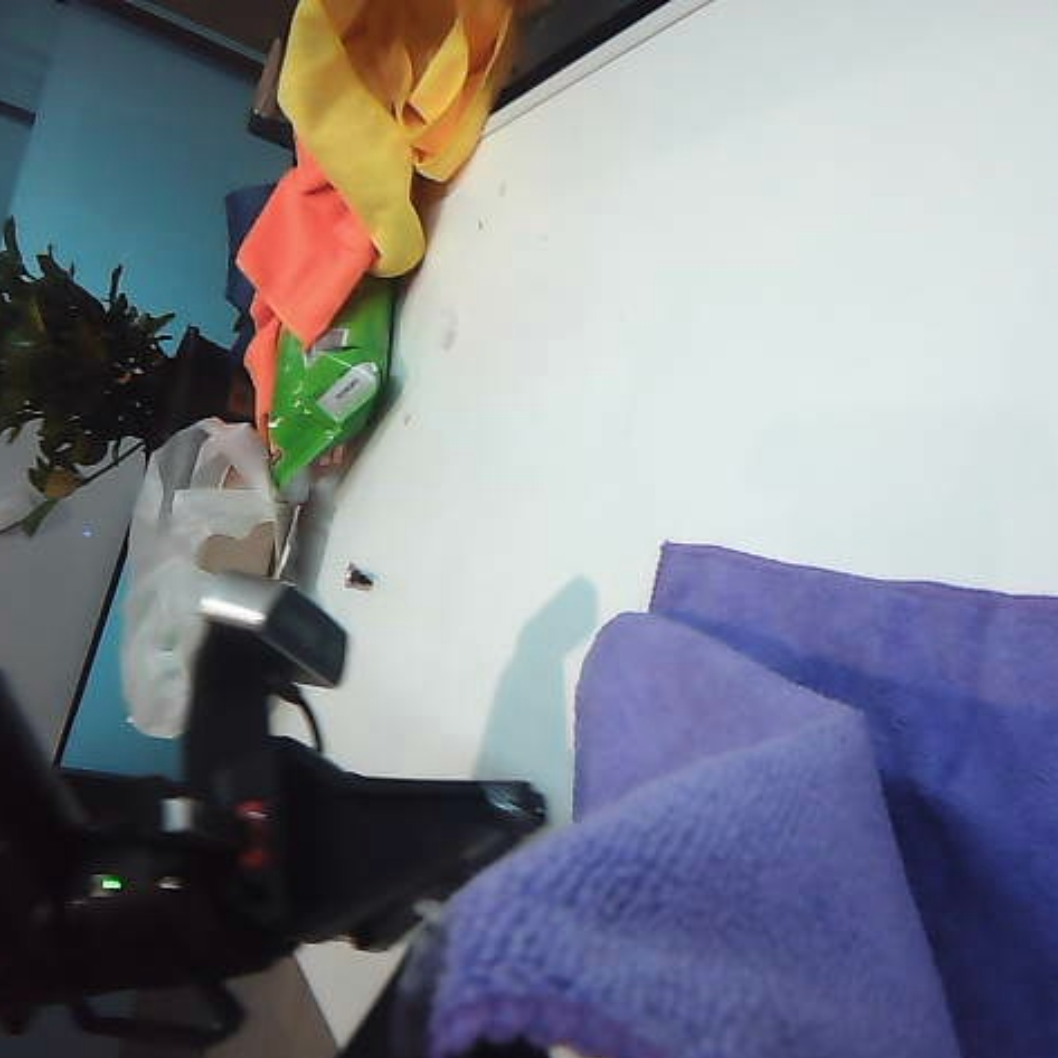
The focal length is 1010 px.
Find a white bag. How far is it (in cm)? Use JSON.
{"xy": [186, 508], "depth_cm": 75.2}
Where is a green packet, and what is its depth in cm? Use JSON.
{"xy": [332, 379], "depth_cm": 71.8}
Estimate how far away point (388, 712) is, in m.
0.592
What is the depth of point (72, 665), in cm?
265.7
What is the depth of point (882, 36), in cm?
35.2
